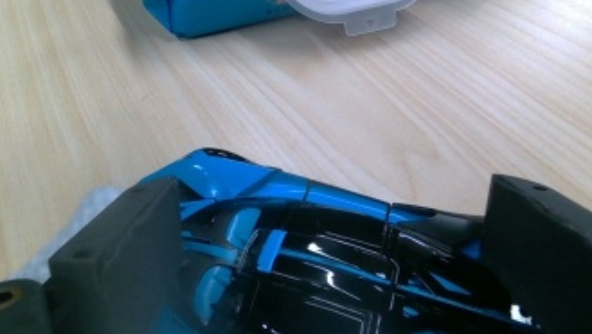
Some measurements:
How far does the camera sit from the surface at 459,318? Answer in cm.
8.3 cm.

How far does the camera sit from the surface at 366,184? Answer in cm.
14.6 cm.

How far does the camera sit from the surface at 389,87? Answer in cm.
18.0 cm.

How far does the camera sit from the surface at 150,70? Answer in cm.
19.4 cm.

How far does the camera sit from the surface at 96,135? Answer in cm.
16.7 cm.

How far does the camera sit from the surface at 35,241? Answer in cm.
13.6 cm.

